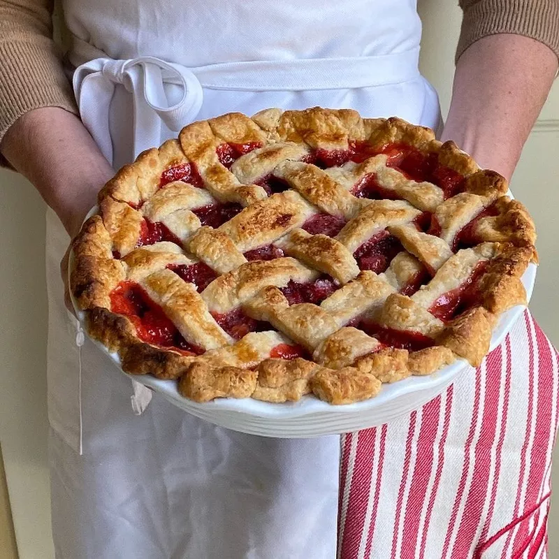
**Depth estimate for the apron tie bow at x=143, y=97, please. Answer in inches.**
31.5 in.

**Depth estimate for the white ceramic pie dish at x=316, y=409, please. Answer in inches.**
23.3 in.

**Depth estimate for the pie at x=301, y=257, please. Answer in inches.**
26.9 in.

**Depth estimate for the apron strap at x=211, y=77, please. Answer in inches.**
32.2 in.

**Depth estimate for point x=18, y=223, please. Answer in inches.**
42.2 in.

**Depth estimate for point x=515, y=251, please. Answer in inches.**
26.1 in.

